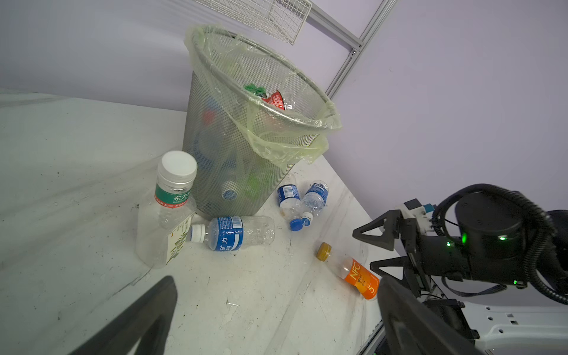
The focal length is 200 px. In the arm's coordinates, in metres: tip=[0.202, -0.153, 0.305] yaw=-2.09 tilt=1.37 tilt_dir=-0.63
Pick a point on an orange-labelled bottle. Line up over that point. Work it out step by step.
Orange-labelled bottle: pixel (359, 277)
Where the gripper would land: below the picture
Error right in the picture ≈ 0.341 m
Error up in the picture ≈ 0.169 m
Picture right, in the arm's axes = (cos(yaw), sin(yaw)) = (cos(-2.09), sin(-2.09)) = (-0.496, -0.868)
Picture up, in the arm's axes = (-sin(yaw), cos(yaw)) = (0.868, -0.496)
Move = error right × picture right + error up × picture up = 0.341 × (-0.496, -0.868) + 0.169 × (0.868, -0.496) = (-0.022, -0.380) m
New position = tip + move = (0.202, -0.153) + (-0.022, -0.380) = (0.180, -0.533) m
Length of the move = √((-0.022)² + (-0.380)²) = 0.381 m
Lined up before the move (within 0.02 m)? 0.381 ≥ 0.02, so no
